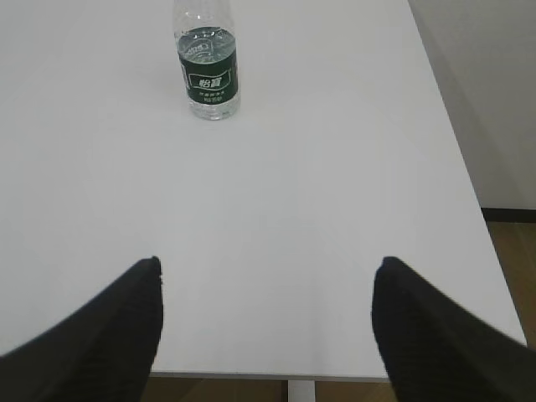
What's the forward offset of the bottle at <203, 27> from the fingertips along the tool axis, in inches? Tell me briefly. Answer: The approach-axis offset between the TCP and the bottle at <203, 27> is 12 inches.
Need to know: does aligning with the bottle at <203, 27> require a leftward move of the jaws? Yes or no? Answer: Yes
